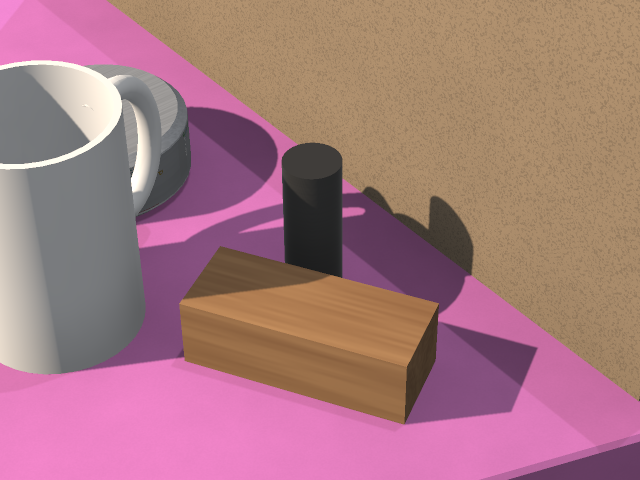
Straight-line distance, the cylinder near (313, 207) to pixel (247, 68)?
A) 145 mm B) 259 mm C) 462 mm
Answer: A) 145 mm
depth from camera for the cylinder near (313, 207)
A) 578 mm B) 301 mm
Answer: A) 578 mm
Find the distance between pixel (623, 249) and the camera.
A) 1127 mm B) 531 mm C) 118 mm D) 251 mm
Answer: B) 531 mm
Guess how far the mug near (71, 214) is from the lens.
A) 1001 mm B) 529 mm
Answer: B) 529 mm
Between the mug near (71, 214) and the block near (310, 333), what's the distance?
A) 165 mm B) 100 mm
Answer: B) 100 mm
